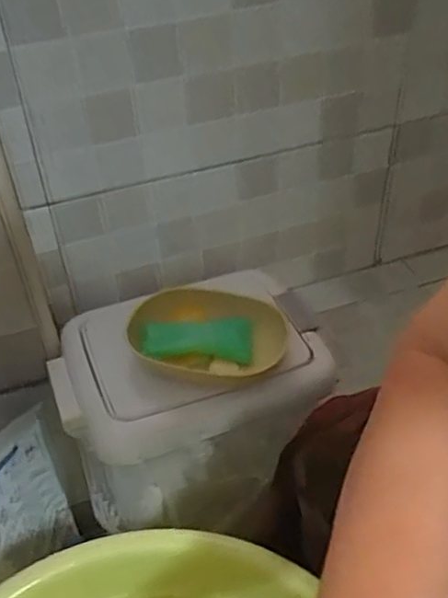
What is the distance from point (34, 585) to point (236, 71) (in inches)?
29.37

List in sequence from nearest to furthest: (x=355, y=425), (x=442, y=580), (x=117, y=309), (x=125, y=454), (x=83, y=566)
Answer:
(x=442, y=580)
(x=355, y=425)
(x=83, y=566)
(x=125, y=454)
(x=117, y=309)

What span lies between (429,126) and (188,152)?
0.448 meters

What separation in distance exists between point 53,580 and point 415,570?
300mm

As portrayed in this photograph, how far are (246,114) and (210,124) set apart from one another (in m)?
0.061

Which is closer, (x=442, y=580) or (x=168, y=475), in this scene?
(x=442, y=580)

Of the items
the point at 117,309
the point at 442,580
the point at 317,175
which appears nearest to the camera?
the point at 442,580

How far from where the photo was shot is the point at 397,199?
48.25 inches

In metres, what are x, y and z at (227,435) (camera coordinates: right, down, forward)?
(0.003, 0.127, 0.573)

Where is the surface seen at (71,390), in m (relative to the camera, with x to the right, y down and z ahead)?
(-0.148, 0.089, 0.596)

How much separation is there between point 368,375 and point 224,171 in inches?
19.14

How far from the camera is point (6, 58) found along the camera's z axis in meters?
0.897

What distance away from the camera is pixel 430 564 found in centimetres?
28.5

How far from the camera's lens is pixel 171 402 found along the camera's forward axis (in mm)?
563

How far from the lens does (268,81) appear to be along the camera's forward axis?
3.205ft

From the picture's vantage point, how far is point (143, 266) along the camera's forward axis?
111.5 cm

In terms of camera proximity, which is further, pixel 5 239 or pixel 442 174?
pixel 442 174

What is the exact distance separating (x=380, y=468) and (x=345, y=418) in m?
0.096

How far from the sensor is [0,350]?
0.618m

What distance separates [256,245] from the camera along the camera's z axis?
46.61 inches

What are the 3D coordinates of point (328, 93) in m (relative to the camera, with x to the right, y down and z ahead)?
(0.174, -0.342, 1.061)

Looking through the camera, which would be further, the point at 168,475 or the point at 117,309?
the point at 117,309

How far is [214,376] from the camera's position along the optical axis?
57.0 centimetres
